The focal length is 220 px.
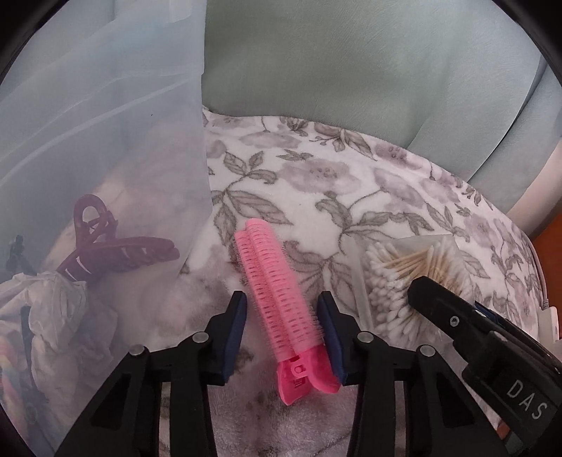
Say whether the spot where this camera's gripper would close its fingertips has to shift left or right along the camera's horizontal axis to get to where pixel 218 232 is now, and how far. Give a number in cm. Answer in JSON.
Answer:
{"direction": "left", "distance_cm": 4.4}

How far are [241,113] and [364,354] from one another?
0.303m

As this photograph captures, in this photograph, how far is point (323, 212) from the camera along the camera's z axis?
16.7 cm

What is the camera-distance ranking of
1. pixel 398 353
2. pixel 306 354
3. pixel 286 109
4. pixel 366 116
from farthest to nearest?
pixel 286 109 → pixel 366 116 → pixel 306 354 → pixel 398 353

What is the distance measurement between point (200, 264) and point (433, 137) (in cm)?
27.6

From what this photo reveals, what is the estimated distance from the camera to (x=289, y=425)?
0.082 meters

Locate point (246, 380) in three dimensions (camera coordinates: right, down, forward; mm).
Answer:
(-18, 73, 96)

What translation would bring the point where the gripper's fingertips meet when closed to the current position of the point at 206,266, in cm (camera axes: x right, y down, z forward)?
(-4.8, -1.9, 0.3)

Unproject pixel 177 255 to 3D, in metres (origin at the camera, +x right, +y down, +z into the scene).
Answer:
(-0.063, 0.008, 0.123)

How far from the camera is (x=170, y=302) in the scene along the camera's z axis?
0.117 m

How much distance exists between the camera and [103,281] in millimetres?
112

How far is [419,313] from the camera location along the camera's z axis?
0.330 feet

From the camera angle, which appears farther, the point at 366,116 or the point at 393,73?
the point at 366,116

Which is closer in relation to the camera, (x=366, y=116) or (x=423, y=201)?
(x=423, y=201)

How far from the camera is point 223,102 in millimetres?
250

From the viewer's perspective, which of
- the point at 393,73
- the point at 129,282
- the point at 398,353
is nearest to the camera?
the point at 398,353

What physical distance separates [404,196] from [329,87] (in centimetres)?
14.4

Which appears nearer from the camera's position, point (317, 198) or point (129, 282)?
point (129, 282)

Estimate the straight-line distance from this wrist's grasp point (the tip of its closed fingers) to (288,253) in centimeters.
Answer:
3.1

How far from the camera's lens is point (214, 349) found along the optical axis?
72mm

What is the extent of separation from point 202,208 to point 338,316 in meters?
0.109

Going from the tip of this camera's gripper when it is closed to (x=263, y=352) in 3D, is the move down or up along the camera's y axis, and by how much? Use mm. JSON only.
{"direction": "down", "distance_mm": 25}

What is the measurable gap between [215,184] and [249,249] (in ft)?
0.278

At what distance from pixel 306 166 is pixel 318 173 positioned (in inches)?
0.56

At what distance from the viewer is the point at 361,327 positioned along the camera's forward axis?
0.116 meters

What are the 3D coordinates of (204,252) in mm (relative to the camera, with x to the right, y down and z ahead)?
(-51, 7, 140)

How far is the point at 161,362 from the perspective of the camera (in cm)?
6.2
